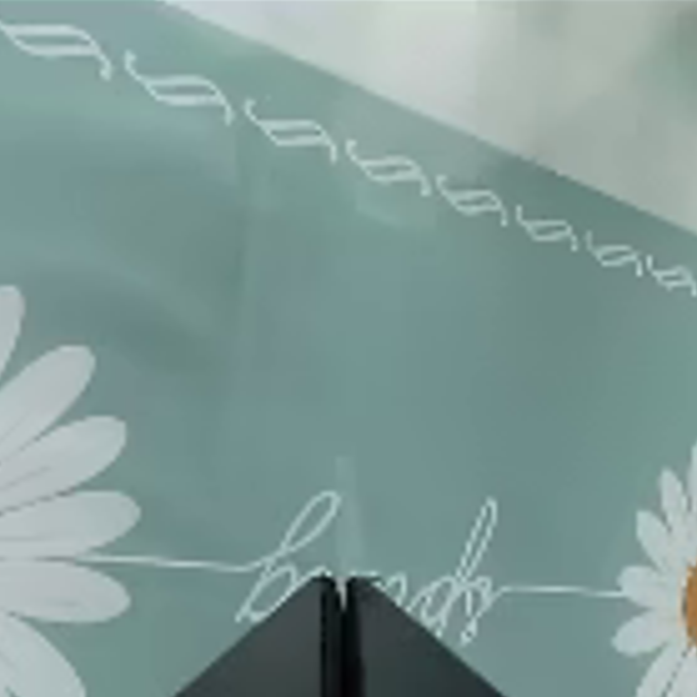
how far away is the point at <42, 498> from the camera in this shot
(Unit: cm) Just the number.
27.2
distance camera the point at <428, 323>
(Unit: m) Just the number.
0.353
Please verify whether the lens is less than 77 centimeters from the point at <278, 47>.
yes
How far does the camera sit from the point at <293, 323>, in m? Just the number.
0.321
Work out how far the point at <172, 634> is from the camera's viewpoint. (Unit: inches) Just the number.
11.5
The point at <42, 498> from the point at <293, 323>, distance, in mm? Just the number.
84
